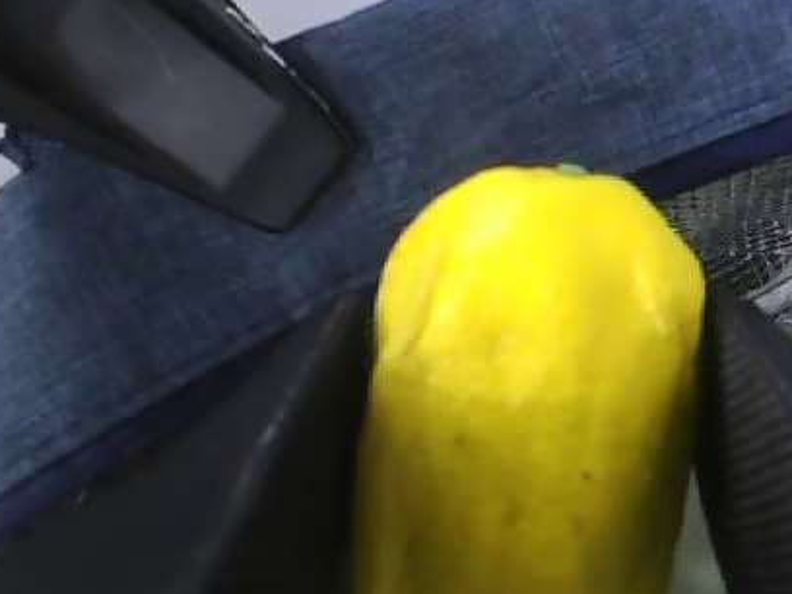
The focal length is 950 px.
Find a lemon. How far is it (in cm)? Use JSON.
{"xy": [525, 451], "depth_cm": 9.6}
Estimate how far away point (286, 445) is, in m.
0.087
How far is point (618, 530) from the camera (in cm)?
10.1
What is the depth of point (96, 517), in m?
0.074
